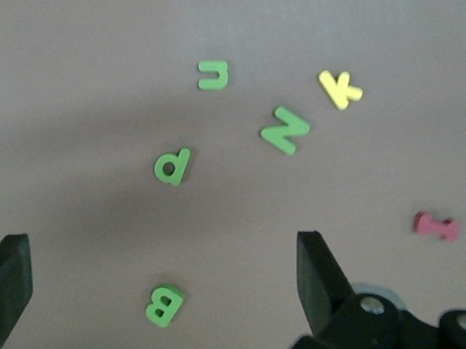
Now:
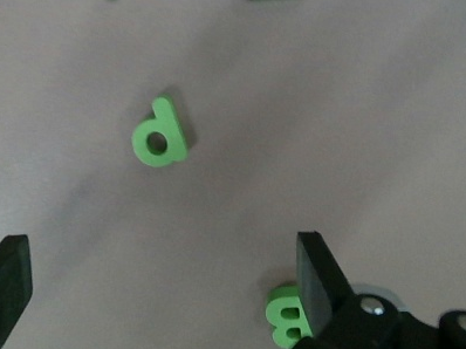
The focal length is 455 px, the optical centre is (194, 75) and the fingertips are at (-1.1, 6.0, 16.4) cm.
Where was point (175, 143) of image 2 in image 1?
[178, 173]
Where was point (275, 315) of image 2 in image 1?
[157, 299]
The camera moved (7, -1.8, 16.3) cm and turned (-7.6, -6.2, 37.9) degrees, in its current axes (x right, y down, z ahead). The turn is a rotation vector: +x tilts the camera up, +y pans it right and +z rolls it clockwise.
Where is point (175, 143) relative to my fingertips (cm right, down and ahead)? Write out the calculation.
Match in image 1: (178, 173)
Lens distortion: small
With the camera's turn undone = (178, 173) rotated by (7.6, 6.2, -37.9) degrees = (268, 90)
Disparity in x = 268 − 175 = 93 px
Pixels from centre = 268 − 194 = 74 px
Depth = (focal length × move right − pixels from centre × move ahead) / disparity = (455 × 7 − 74 × 16.3) / 93 = (3185 − 1206.2) / 93 = 1978.8 / 93 = 21.3 cm
Right of the camera = (x − centre x) × depth / focal length = (175 − 194) × 21.3 / 455 = -0.9 cm
Down from the camera = (y − centre y) × depth / focal length = (143 − 75) × 21.3 / 455 = 3.2 cm
From the fingertips = (right, down, depth) − fingertips = (-0.9, 3.2, 21.3) − (-1.1, 6.0, 16.4) = (0.2, -2.8, 4.9) cm
Would closing now pinch that exact spot? no
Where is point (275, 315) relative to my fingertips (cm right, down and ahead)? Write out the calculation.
Match in image 1: (157, 299)
Lens distortion: small
With the camera's turn undone = (157, 299) rotated by (7.6, 6.2, -37.9) degrees = (324, 196)
Disparity in y = 196 − 315 = -119 px
Pixels from centre = 196 − 75 = 121 px
Depth = (focal length × move down − pixels from centre × move ahead) / disparity = (455 × (-1.8) − 121 × 16.3) / (-119) = (-819 − 1972.3) / (-119) = -2791.3 / (-119) = 23.5 cm
Right of the camera ≈ 4.2 cm
Down from the camera ≈ 12.6 cm
From the fingertips = (right, down, depth) − fingertips = (4.2, 12.6, 23.5) − (-1.1, 6.0, 16.4) = (5.3, 6.6, 7.1) cm
Would closing now pinch that exact spot? no
